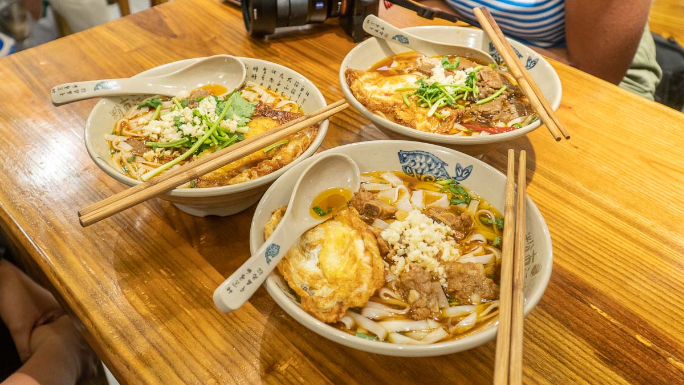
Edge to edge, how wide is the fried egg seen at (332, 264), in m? Around 0.065 m
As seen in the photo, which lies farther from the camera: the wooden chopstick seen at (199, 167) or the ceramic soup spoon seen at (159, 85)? The ceramic soup spoon
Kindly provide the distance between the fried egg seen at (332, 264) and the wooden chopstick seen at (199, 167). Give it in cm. Around 12.0 cm
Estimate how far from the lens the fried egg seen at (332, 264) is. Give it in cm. Around 39.1 cm
